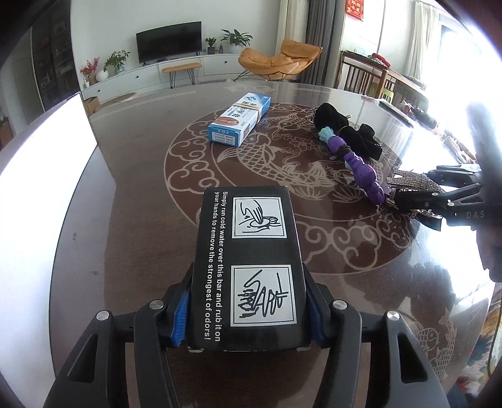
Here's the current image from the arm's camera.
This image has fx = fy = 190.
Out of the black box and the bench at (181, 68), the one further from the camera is the bench.
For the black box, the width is 56 mm.
